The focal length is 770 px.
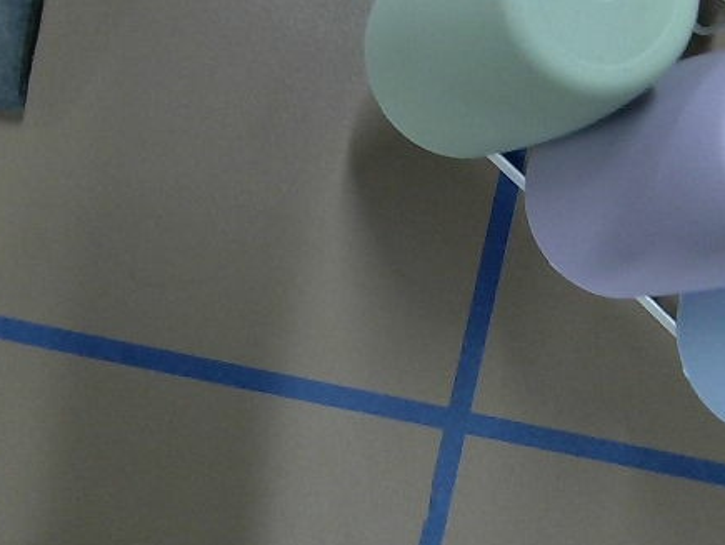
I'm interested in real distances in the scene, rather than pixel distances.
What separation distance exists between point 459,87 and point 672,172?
66mm

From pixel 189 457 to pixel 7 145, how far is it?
158 mm

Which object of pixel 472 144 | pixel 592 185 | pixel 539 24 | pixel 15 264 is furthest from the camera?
pixel 15 264

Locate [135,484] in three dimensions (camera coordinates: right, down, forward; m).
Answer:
(-0.099, 0.092, 0.340)

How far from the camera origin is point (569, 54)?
0.188 m

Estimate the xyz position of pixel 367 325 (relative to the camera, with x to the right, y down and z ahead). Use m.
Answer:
(0.002, 0.024, 0.342)

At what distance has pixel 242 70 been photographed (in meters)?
0.342

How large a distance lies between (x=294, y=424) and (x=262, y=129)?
0.430 ft

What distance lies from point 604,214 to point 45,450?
256mm

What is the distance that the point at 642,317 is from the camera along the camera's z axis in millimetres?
343

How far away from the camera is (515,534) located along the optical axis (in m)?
0.342

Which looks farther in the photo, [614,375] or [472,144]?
[614,375]

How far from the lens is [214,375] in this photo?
34.1 centimetres

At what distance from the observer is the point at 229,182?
341mm

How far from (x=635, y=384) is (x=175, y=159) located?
0.228 metres

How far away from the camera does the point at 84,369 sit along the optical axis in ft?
1.117

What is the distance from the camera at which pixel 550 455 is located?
342mm

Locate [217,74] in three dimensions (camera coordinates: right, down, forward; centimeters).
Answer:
(-6.4, -8.8, 34.1)

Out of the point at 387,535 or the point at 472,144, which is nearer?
the point at 472,144

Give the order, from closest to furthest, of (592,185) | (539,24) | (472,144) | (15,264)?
(539,24) < (592,185) < (472,144) < (15,264)

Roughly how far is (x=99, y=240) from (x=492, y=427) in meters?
0.192

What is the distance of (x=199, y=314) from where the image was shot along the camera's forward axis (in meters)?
0.341

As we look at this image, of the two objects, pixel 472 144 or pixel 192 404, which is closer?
pixel 472 144
